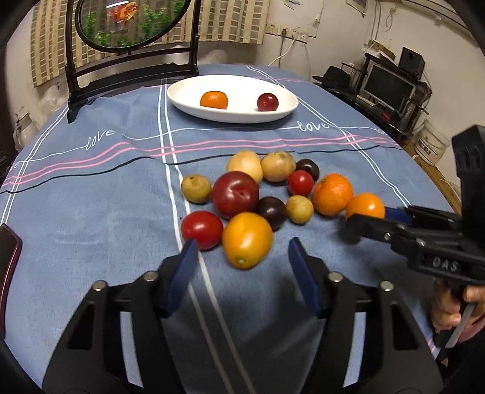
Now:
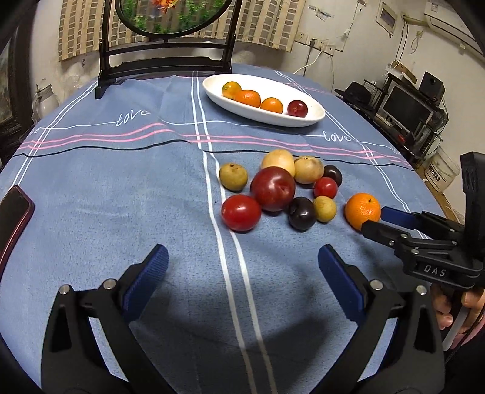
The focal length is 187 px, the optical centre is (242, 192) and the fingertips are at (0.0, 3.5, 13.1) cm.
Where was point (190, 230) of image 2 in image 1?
[154, 252]
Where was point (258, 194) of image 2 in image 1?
[218, 205]
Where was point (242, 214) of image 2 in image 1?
[200, 229]
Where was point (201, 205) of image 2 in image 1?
[167, 223]
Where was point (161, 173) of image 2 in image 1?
[127, 194]
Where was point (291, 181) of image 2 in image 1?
[252, 183]
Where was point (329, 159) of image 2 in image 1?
[305, 152]
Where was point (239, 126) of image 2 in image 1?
[206, 131]
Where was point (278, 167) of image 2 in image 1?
[237, 171]
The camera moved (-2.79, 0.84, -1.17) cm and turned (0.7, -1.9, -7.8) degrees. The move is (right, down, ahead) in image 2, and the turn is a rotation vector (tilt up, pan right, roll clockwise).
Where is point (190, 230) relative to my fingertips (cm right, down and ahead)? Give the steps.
Match in image 1: (154, 252)
Lens distortion: too large to triangulate
Depth ≈ 14.1 cm
Right of the camera ≈ -4.1 cm
Down from the camera ≈ 3.0 cm
Offset = (right, down, depth) − fingertips = (-4.1, 3.0, 14.1) − (0.0, 3.5, 13.1) = (-4.1, -0.5, 1.0) cm
Is that point where the fingertips would close? maybe
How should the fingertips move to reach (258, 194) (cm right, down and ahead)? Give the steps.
Match in image 1: (218, 205)
Lens distortion: small
Corrected for the turn = (218, 205) rotated by (-0.7, 1.9, 7.8) degrees = (223, 204)
Parallax in x = 223 − 258 = -35 px
Pixels from centre = 223 − 242 = -19 px
Depth = (focal length × move right − pixels from centre × move ahead) / parallax = (187 × (-2.79) − (-19) × (-1.17)) / (-35) = (-521.73 − 22.23) / (-35) = -543.96 / (-35) = 15.5 cm
Right of the camera = (x − centre x) × depth / focal length = (258 − 242) × 15.5 / 187 = 1.3 cm
Down from the camera = (y − centre y) × depth / focal length = (194 − 192) × 15.5 / 187 = 0.2 cm
Offset = (right, down, depth) − fingertips = (1.3, 0.2, 15.5) − (0.0, 3.5, 13.1) = (1.3, -3.3, 2.4) cm
Is that point where the fingertips would close? no
